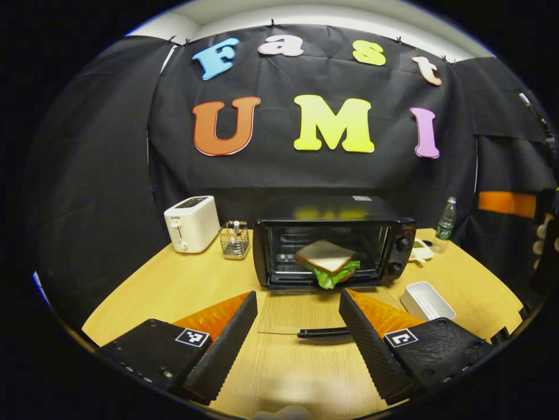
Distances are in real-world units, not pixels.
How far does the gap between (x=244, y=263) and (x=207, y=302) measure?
0.557 ft

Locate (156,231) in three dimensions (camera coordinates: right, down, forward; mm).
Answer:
(-614, 111, 768)

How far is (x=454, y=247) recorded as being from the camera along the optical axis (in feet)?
1.43

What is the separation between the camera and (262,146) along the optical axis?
67.5cm

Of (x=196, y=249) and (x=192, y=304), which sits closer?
(x=192, y=304)

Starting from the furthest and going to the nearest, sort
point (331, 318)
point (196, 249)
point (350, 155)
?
point (350, 155) > point (196, 249) > point (331, 318)

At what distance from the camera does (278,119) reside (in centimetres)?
64.4

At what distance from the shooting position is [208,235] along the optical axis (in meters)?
0.57

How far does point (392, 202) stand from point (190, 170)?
34.54 inches

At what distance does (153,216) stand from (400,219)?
0.96 metres

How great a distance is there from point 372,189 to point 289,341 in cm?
67.5

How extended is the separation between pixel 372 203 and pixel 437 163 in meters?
0.58

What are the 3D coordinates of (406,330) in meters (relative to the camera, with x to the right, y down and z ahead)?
(0.060, 0.068, 0.056)

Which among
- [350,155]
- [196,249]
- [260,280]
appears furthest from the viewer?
[350,155]

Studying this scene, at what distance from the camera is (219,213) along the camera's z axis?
2.477 ft

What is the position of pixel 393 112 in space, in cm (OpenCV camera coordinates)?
(47.4, -49.3, 58.9)

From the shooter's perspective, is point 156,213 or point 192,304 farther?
point 156,213

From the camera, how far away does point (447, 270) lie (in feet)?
1.11

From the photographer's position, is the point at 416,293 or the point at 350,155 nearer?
the point at 416,293

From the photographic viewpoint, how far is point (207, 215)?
1.911 ft

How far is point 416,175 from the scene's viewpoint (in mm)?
644

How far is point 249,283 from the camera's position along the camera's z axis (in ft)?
1.29

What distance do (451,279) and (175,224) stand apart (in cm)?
79.4
